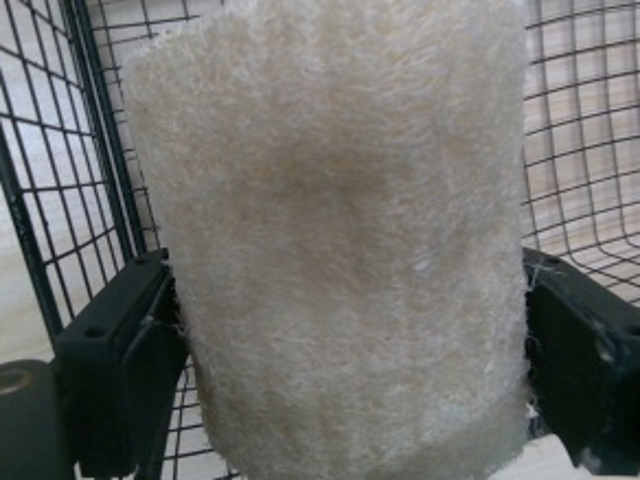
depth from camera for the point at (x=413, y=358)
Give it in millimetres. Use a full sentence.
The point at (x=413, y=358) is at a depth of 67 millimetres.

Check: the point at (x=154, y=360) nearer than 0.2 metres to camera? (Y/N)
Y

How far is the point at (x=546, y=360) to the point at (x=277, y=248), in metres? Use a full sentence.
The direct distance between the point at (x=546, y=360) and the point at (x=277, y=248) works out to 0.051 metres.

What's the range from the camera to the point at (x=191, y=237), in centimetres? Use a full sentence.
From the lens, the point at (x=191, y=237) is about 6.8 centimetres away.

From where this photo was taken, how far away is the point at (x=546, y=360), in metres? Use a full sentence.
The camera is separated from the point at (x=546, y=360) by 0.082 metres.

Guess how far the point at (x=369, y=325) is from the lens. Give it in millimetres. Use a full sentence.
The distance between the lens and the point at (x=369, y=325) is 65 millimetres.

